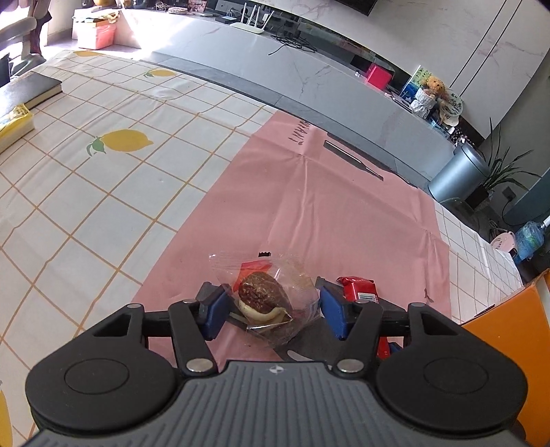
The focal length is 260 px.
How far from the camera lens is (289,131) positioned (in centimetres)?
31.9

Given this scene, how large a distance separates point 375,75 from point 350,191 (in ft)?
4.758

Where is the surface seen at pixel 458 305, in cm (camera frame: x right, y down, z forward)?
(22.7, 9.3, 24.7)

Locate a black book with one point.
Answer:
(31, 91)

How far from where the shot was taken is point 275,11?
3.918ft

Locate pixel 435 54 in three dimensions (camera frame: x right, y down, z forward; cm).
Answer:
(101.7, -112.3, 109.3)

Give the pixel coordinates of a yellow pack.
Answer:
(14,120)

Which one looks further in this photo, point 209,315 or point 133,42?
point 133,42

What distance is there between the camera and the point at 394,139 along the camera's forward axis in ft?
4.607

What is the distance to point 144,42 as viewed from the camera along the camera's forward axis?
4.118ft

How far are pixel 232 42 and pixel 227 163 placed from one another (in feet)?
4.751

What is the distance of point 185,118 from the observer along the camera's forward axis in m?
0.264

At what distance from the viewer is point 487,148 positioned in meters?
1.357

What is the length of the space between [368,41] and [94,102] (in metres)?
1.636

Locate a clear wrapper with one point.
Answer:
(261, 296)

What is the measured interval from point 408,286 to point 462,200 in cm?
153.1

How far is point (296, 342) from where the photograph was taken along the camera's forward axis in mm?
162

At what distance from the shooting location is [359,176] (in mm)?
317

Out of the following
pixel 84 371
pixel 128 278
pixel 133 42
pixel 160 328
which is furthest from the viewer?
pixel 133 42

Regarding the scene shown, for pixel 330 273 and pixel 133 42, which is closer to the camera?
pixel 330 273

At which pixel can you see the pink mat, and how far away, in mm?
[327,206], 256 mm

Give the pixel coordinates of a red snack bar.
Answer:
(358, 291)
